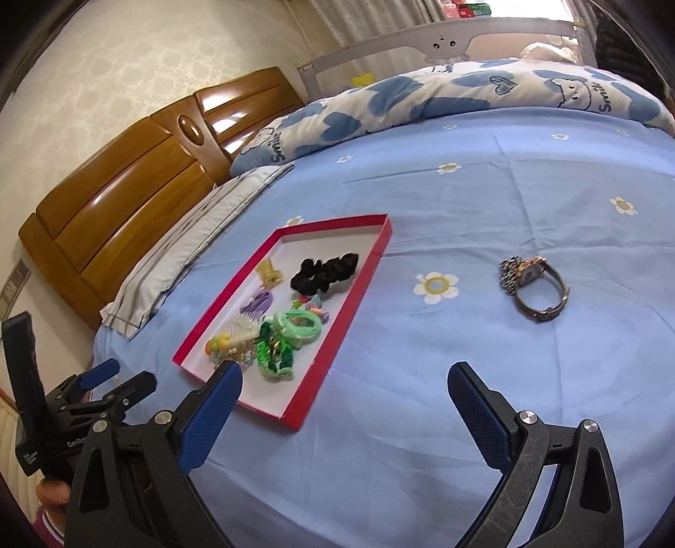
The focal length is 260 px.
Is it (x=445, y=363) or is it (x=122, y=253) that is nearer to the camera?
(x=445, y=363)

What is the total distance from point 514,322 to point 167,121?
4.508 ft

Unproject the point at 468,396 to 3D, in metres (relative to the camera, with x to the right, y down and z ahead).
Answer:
(0.051, 0.044, 0.091)

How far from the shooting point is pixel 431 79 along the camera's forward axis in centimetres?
65.4

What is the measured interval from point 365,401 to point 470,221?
25.8 cm

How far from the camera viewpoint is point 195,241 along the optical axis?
61.4cm

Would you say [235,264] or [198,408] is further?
[235,264]

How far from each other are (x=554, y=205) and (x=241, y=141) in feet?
4.49

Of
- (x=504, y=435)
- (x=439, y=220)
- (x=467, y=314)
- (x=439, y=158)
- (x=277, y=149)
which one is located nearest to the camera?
(x=504, y=435)

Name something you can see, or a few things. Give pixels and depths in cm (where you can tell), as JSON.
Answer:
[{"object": "red tray", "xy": [362, 278], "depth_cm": 27.9}, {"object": "black scrunchie", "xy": [325, 269]}, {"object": "dark bracelet watch", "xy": [533, 284]}]

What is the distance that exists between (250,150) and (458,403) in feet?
3.72

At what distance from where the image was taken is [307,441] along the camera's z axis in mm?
181

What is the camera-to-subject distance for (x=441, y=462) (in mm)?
134

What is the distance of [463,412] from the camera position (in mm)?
94

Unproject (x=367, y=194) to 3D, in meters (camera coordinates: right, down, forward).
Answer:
(0.045, -0.178, 0.466)

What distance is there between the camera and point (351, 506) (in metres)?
0.13

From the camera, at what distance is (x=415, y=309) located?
24.3 centimetres

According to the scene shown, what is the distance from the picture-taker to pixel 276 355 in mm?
254
